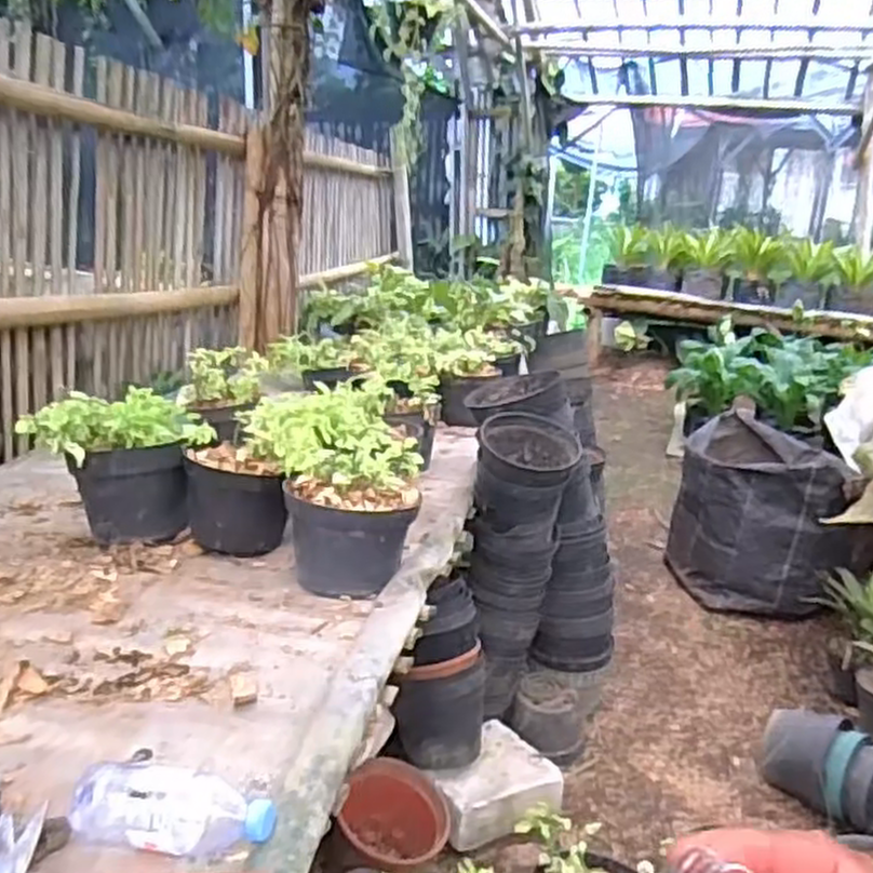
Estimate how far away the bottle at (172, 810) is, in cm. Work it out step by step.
Endpoints: (75, 791), (273, 829)
Physical span ≈ 14.6 cm
Apparent span = √((273 − 75)² + (829 − 791)²) = 202 px
Focal length ≈ 830 px
Depth = focal length × physical span ÷ apparent span = 830 × 14.6 ÷ 202 = 60.0 cm
